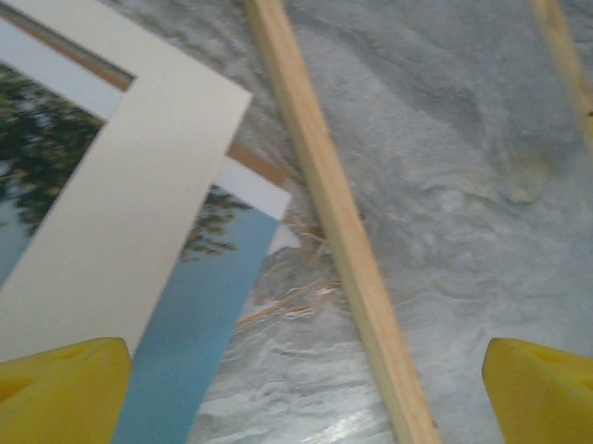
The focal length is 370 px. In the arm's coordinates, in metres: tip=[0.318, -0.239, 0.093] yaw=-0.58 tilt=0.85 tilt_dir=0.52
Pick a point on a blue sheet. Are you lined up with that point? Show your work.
Blue sheet: pixel (190, 347)
Where the gripper would land if lowered vertically: (227, 346)
Error right in the image ≈ -0.016 m
Error up in the image ≈ 0.000 m
Image right, in the arm's axes = (cos(yaw), sin(yaw)) = (cos(-0.58), sin(-0.58)) = (0.836, -0.548)
Image up, in the arm's axes = (-sin(yaw), cos(yaw)) = (0.548, 0.836)
Move = error right · image right + error up · image up = -0.016 · (0.836, -0.548) + 0.000 · (0.548, 0.836) = (-0.013, 0.009) m
Goal = tip + move = (0.318, -0.239) + (-0.013, 0.009) = (0.305, -0.230) m
Distance to move = √((-0.013)² + 0.009²) = 0.016 m
Lined up (within 0.02 m)? 0.016 < 0.02, so yes
